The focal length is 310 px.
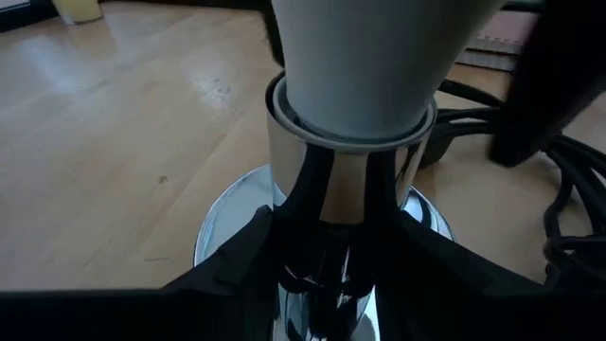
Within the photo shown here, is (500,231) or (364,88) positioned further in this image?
(500,231)

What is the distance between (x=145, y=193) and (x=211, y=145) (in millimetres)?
53

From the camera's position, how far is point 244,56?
0.33m

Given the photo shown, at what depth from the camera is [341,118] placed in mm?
66

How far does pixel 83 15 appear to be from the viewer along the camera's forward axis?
0.38 metres

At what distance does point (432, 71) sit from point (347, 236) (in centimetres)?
4.7

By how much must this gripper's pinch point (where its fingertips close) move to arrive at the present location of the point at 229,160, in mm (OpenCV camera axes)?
(-57, -27, 83)

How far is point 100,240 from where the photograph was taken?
5.67 inches

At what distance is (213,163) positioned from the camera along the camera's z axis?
190 mm

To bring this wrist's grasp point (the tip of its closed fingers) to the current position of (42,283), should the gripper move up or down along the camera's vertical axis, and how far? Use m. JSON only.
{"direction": "down", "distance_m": 0.027}

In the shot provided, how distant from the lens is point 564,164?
16.9 cm

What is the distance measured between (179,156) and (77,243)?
0.241 ft

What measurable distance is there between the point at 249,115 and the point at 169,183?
8.6 centimetres

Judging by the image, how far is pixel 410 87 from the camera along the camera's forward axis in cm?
6.1

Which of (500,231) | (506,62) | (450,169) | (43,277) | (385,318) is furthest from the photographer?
(506,62)

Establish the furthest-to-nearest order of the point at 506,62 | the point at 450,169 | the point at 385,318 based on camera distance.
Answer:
1. the point at 506,62
2. the point at 450,169
3. the point at 385,318

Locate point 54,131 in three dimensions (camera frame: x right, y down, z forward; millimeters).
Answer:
(-178, -29, 216)

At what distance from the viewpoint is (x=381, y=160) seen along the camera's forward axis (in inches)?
2.83

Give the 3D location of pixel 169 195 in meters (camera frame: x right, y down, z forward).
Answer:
(-0.074, 0.013, 0.168)

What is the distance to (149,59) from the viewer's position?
1.055ft

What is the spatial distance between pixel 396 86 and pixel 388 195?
0.03 m

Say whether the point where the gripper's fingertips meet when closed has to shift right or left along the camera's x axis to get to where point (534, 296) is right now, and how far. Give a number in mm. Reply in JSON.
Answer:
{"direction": "right", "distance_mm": 25}

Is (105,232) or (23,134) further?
(23,134)

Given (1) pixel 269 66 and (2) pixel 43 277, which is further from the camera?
(1) pixel 269 66

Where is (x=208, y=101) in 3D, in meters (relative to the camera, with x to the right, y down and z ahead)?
(-0.079, -0.058, 0.251)

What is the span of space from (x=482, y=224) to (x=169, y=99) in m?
0.24

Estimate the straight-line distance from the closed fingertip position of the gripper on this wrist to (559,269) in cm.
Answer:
9.4
